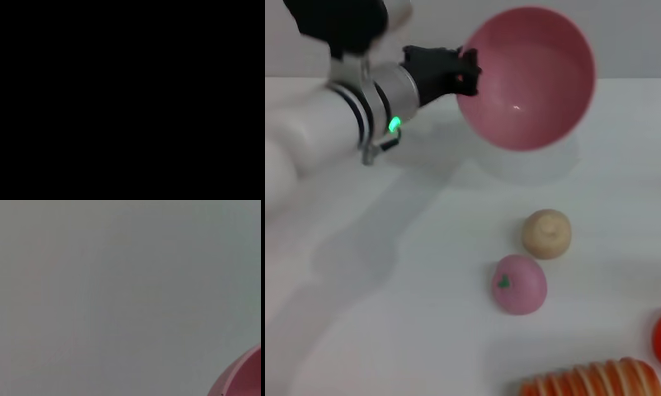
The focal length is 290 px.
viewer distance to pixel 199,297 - 0.374 metres
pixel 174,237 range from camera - 0.328 metres
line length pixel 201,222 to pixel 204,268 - 0.057 metres
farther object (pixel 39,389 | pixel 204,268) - pixel 204,268
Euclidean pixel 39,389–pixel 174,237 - 0.222 metres
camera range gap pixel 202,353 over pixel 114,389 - 0.061 metres
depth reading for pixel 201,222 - 0.340 metres
